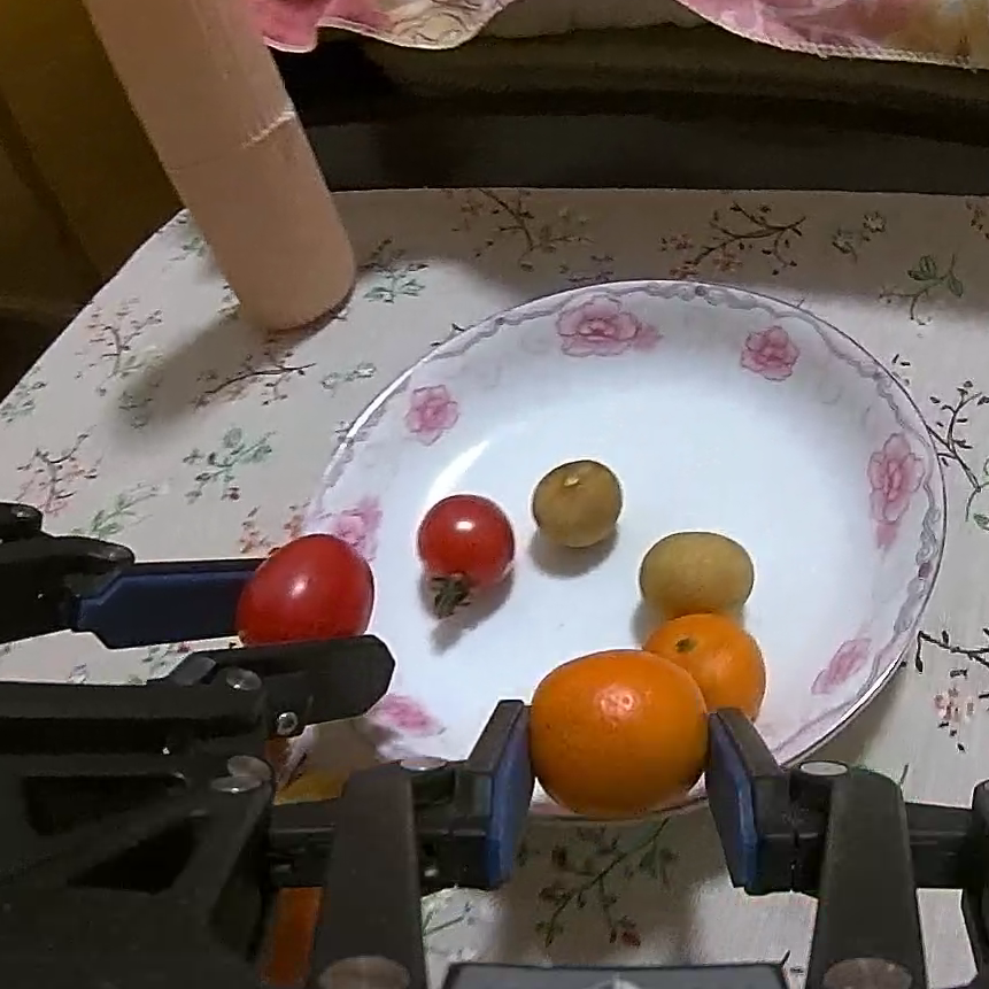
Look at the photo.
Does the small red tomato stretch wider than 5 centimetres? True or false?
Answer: false
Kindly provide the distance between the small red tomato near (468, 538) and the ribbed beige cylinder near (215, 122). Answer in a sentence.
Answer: The segment joining the small red tomato and the ribbed beige cylinder has a length of 19.0 centimetres.
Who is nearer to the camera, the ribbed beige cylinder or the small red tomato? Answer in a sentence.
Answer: Between the ribbed beige cylinder and the small red tomato, the lens is nearest to the small red tomato.
